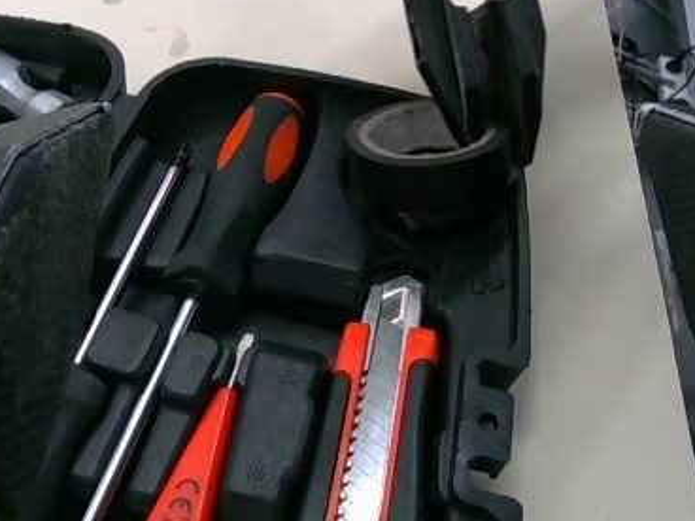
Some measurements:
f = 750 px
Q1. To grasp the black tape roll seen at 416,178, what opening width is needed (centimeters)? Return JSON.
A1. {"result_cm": 5}

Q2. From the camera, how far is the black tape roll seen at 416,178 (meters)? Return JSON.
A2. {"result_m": 0.23}

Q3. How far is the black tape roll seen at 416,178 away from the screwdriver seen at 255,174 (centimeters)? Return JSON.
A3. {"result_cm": 5}

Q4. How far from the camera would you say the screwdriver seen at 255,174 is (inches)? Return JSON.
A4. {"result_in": 10}

